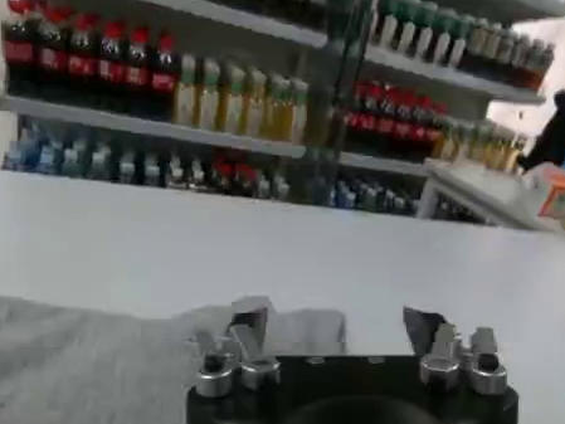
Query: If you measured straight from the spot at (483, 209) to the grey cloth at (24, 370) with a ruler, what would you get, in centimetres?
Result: 113.4 centimetres
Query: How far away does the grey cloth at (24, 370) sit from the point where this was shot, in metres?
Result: 0.266 metres
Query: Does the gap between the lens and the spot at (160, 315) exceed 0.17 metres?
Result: Yes
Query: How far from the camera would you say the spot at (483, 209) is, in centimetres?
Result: 113.0 centimetres
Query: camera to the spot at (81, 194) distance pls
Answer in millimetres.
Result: 520 millimetres
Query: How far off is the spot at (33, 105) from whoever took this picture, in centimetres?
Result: 115.8 centimetres
